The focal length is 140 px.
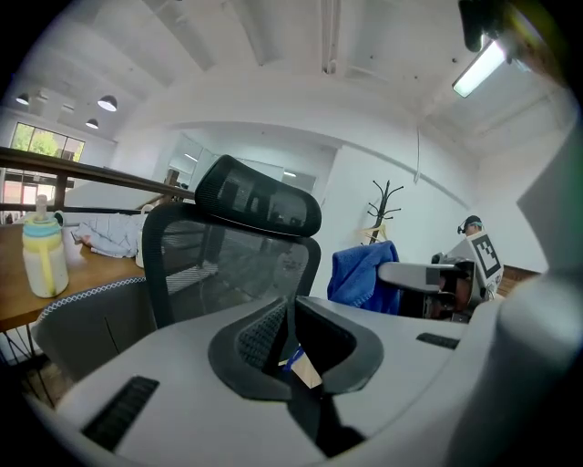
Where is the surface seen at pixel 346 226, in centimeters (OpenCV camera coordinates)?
(64.3, -4.3, 148.3)

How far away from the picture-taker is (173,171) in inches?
73.10

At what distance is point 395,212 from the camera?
1377 millimetres

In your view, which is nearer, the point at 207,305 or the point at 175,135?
the point at 207,305

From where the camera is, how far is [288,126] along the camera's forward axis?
1.500 metres

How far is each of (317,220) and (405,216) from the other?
160.6cm

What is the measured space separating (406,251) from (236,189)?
6.245 feet

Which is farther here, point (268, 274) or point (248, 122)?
point (248, 122)

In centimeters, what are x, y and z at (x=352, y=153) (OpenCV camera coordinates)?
(76.7, -93.1, 145.4)

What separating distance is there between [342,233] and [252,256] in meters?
1.329

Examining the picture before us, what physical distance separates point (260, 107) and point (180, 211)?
2.154 meters

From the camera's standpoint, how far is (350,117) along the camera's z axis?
54.73 inches

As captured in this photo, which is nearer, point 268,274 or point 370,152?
point 268,274

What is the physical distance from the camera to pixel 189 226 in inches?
10.16

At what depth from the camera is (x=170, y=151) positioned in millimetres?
2419

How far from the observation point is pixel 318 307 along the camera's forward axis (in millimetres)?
83

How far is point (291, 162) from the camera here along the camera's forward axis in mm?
3411

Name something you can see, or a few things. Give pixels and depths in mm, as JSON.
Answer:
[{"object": "blue cloth", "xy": [364, 274], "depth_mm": 132}, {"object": "coat rack", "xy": [383, 206], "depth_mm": 1190}, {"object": "chair", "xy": [237, 264], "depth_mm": 337}]
